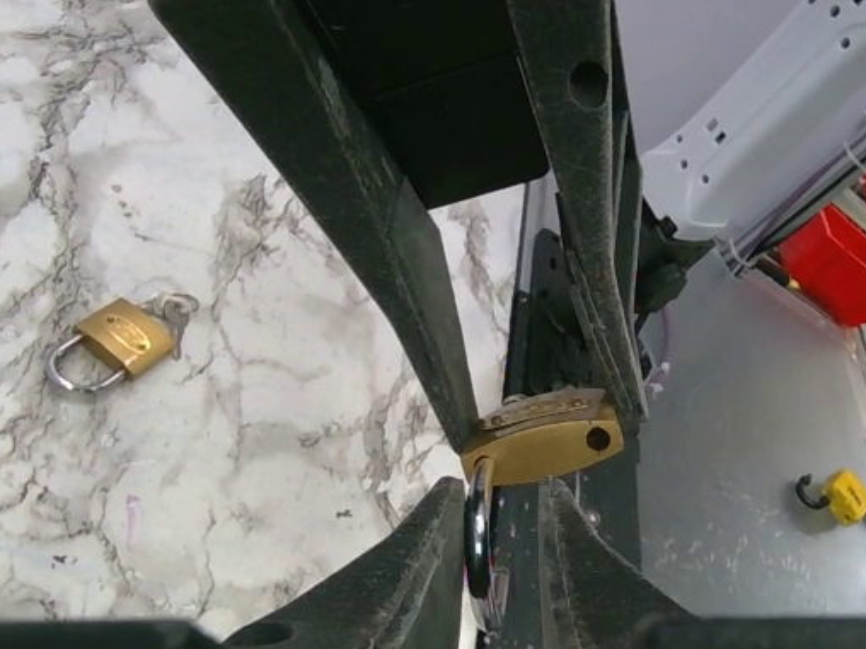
Verify: width of the small padlock at x=121, y=333 > 2 centimeters? Yes.
how big is the small padlock at x=121, y=333 lengthwise
Tell me briefly. I'd say 5.5 centimeters.
